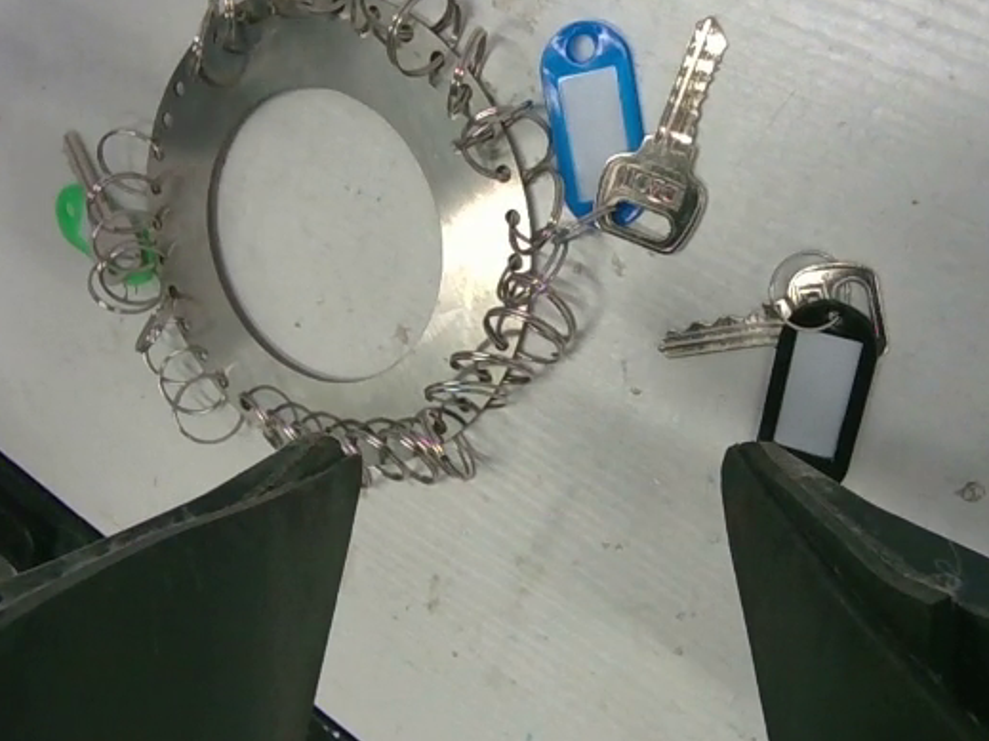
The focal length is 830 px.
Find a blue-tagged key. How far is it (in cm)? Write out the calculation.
Pixel: (589, 77)
Endpoints: (553, 123), (639, 108)
Size in pixels = sqrt((639 - 553)**2 + (123 - 108)**2) = 87 px
True size ~ 2.2 cm
Depth = focal length * true size / size in pixels = 830 * 2.2 / 87 = 21.0 cm
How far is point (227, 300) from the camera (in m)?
0.268
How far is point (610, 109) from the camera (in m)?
0.198
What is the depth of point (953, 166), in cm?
17.0
